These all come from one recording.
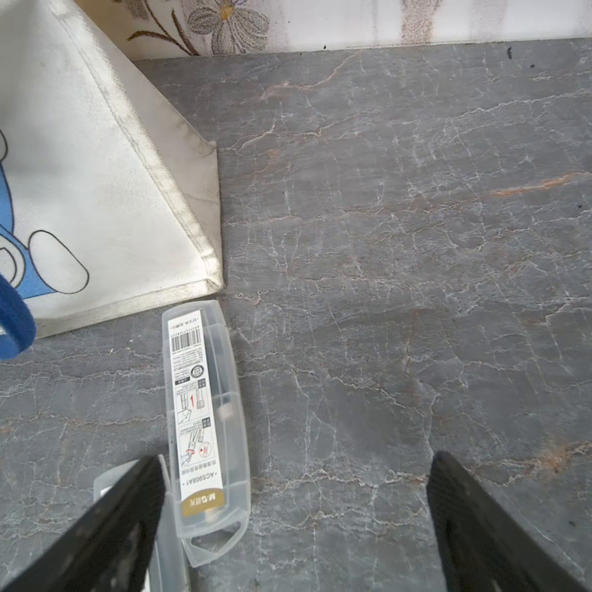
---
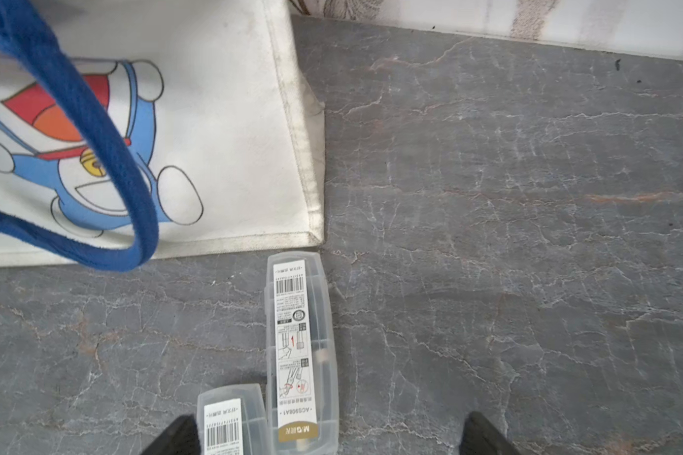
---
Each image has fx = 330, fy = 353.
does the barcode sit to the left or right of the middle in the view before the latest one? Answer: Left.
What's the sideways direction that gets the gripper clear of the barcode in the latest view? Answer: Right.
